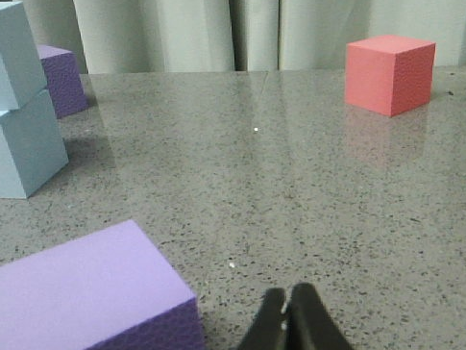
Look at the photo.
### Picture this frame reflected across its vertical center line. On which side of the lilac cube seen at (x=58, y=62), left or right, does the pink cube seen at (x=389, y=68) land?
left

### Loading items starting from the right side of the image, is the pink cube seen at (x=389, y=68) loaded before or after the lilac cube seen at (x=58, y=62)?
before

